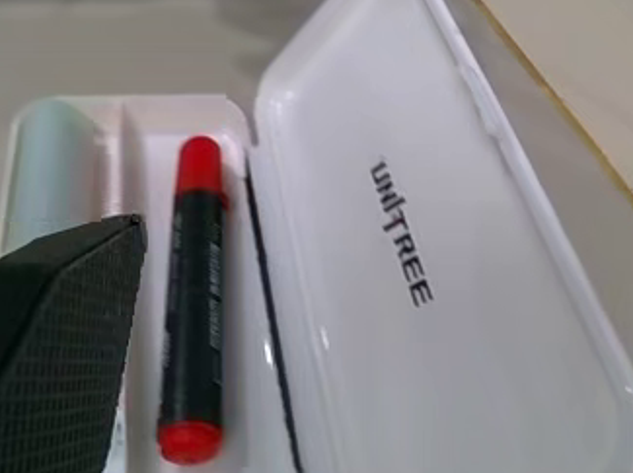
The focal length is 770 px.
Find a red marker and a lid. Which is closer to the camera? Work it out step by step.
Red marker: at (193, 298), depth ≈ 22.3 cm
Lid: at (429, 364), depth ≈ 18.6 cm
Compare the depths: 18.6 < 22.3
Answer: lid
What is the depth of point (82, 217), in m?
0.246
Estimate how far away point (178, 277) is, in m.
0.230
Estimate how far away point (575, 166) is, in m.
0.341
